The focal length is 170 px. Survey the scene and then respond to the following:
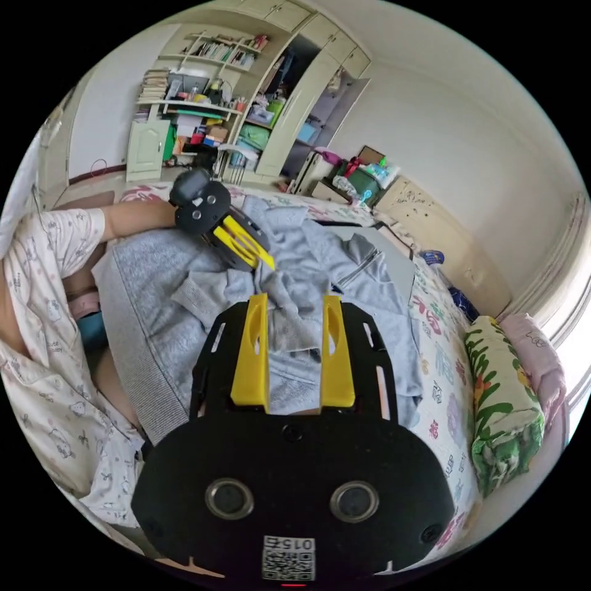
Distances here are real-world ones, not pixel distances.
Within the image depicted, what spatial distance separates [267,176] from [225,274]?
10.221 feet

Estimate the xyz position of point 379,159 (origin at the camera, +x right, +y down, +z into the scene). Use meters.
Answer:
(1.278, -2.086, 1.896)

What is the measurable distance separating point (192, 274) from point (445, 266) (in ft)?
8.934

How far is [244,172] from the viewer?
89.75 inches

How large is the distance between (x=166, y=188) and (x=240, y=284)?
59.1cm

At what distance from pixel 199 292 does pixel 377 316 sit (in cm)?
44.2

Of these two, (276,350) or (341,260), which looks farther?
(341,260)

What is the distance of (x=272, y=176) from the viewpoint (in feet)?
8.577

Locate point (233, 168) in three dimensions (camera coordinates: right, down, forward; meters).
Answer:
(-0.897, -1.978, 2.099)

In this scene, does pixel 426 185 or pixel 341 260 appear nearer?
pixel 341 260

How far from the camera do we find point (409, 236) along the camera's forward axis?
178.3 centimetres

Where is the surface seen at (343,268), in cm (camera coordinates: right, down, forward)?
(16.4, -10.5, 55.4)

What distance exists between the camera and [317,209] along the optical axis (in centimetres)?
101.0

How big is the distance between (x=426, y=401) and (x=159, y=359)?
643 millimetres

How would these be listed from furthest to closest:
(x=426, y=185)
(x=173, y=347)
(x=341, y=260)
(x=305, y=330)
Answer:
(x=426, y=185) → (x=341, y=260) → (x=305, y=330) → (x=173, y=347)

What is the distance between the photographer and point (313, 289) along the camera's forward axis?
0.394 meters

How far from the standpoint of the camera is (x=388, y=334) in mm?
434

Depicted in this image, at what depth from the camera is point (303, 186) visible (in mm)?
2367

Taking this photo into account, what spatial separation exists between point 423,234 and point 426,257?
0.322 m

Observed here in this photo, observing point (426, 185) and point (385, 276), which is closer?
point (385, 276)

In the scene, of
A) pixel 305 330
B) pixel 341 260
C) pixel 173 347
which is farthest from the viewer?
pixel 341 260

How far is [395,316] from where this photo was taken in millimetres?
511

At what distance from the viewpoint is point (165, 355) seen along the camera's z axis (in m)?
0.196
